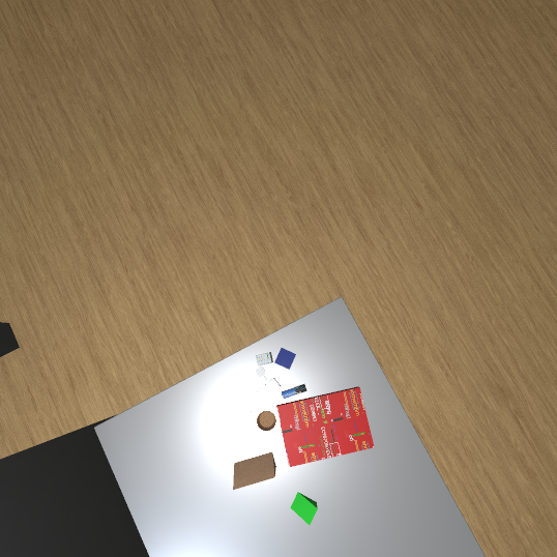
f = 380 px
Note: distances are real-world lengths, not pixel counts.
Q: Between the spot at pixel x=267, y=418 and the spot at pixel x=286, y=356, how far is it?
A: 7.3 in
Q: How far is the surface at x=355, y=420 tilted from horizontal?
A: 0°
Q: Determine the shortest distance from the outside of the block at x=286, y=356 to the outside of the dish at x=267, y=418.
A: 5.0 in
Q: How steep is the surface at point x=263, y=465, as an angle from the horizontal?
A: 66°
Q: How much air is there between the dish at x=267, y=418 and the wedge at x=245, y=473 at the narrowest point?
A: 2.5 in
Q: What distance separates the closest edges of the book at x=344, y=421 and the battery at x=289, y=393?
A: 0.5 in
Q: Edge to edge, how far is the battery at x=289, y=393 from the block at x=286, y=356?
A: 2.1 in
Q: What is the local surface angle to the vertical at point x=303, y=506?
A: 52°
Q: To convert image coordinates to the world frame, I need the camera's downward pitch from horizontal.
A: 79°
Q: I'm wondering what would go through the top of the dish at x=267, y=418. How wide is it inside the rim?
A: 2.0 in
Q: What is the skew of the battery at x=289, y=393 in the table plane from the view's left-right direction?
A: 18°
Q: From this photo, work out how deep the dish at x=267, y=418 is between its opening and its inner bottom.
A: 0.7 in
